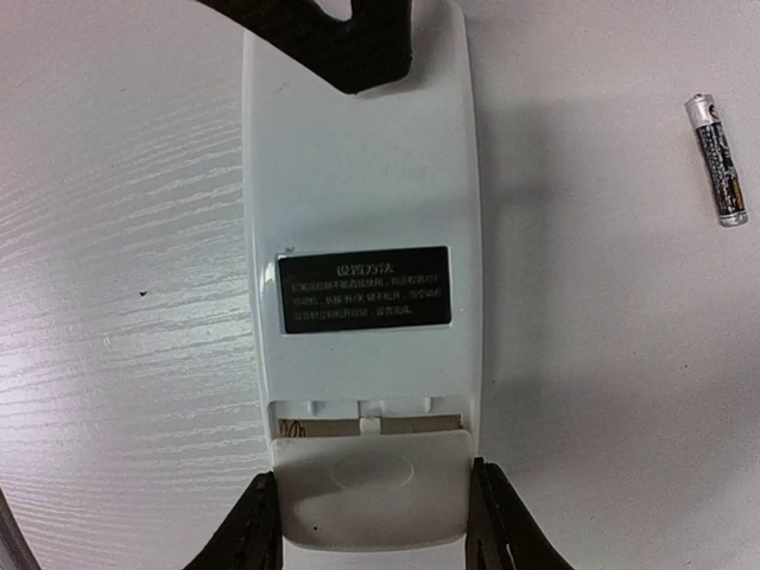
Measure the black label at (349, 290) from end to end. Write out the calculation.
Actual span ≈ 3.7 cm
Opposite edges: (281, 295), (449, 285)
Span in the image = √((449 - 281)² + (295 - 285)²) = 168 px
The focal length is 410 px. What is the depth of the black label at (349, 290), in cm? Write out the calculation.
Depth = focal length · actual span / span in the image = 410 · 3.7 / 168 = 9.0 cm
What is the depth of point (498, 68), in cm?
10.0
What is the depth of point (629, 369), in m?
0.105
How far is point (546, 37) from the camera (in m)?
0.098
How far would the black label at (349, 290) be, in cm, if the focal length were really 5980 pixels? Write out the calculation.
Depth = focal length · actual span / span in the image = 5980 · 3.7 / 168 = 131.7 cm
